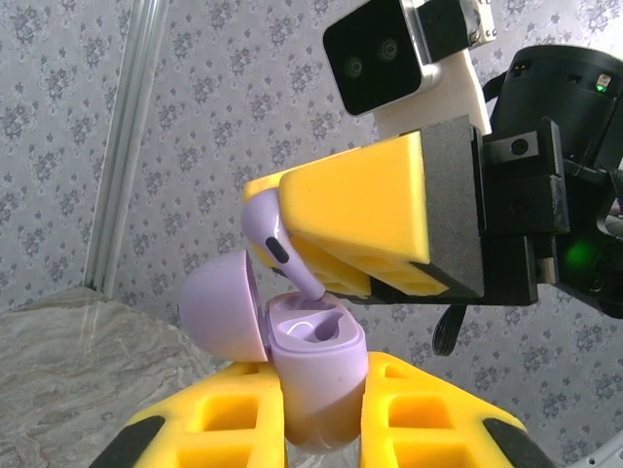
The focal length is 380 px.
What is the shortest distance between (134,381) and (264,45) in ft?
1.887

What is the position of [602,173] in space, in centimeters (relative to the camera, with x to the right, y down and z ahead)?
(15.3, -3.3, 20.2)

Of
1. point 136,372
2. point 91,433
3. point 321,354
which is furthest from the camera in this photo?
point 136,372

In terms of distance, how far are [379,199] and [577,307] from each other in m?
0.662

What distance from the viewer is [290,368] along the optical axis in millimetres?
74

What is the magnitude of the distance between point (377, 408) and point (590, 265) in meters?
0.201

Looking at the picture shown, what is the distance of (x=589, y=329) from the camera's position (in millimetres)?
606

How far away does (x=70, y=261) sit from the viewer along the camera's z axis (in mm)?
722

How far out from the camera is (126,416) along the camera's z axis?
0.474m

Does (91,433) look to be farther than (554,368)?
No

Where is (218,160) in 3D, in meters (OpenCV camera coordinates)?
(-0.182, -0.138, 0.710)

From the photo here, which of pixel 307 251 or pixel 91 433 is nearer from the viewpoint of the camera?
pixel 307 251

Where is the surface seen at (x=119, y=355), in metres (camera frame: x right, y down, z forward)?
(-0.301, 0.184, 0.579)

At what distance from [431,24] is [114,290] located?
32.63 inches

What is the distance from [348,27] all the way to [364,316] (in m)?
0.579

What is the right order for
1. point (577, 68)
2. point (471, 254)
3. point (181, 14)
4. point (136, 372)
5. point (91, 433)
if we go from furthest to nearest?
point (181, 14) > point (136, 372) > point (91, 433) > point (577, 68) > point (471, 254)

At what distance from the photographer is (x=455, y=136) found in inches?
4.52

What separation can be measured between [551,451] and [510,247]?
2.341 feet

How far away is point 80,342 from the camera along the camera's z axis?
1.898 ft

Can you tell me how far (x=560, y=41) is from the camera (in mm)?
561

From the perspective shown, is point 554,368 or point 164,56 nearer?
point 554,368

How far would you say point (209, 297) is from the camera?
0.248 feet

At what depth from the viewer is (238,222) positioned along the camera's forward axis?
719 mm
